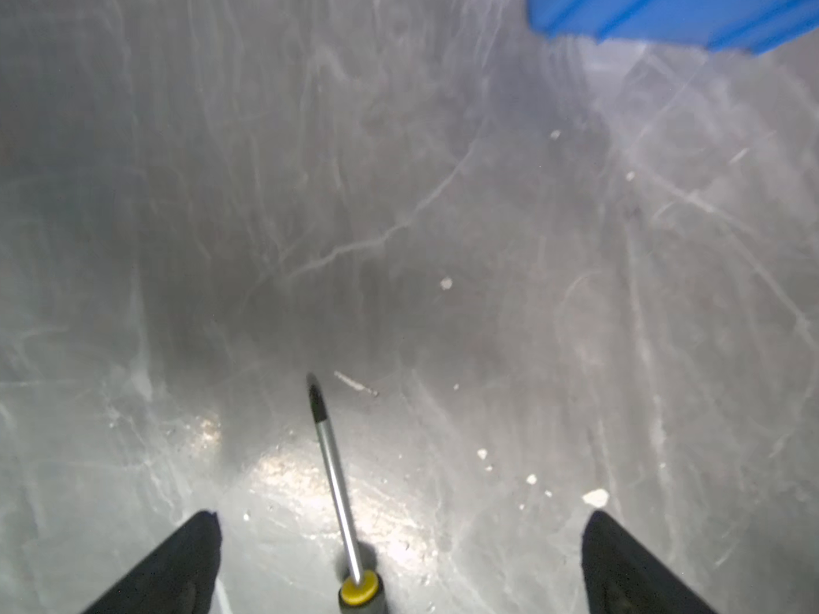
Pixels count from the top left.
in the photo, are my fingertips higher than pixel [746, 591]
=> Yes.
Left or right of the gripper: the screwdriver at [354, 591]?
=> Going by the photo, left.
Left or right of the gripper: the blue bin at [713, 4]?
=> Going by the photo, right.
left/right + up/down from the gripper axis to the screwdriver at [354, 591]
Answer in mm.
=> It's 20 millimetres left and 72 millimetres down.
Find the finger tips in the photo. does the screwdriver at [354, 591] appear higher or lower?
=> In the photo, the screwdriver at [354, 591] appears lower than the finger tips.
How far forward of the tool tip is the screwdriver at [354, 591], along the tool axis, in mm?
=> Around 28 millimetres forward.
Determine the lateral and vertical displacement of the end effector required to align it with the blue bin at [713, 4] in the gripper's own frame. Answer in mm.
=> Move the gripper 109 millimetres right and 117 millimetres up.
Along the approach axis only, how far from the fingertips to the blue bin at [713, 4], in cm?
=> Roughly 10.4 centimetres ahead of the tips.
